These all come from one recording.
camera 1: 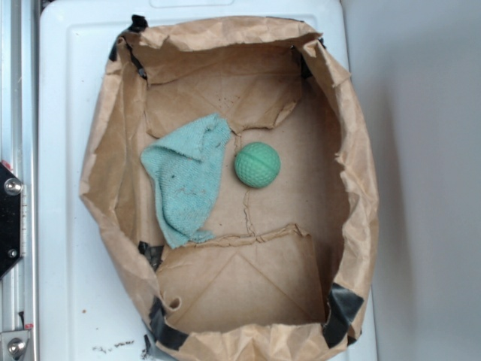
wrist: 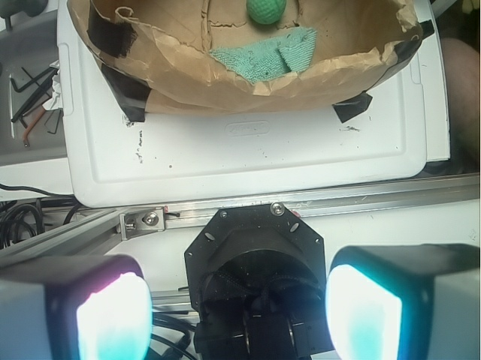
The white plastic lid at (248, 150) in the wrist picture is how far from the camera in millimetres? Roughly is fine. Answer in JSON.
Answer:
{"result_mm": 269}
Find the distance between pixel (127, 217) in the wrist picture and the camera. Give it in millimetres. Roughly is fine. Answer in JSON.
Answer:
{"result_mm": 254}
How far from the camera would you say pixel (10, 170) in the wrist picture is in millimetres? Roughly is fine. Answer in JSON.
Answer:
{"result_mm": 263}
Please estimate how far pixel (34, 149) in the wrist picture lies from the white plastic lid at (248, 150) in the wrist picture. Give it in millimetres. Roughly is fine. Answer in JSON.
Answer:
{"result_mm": 242}
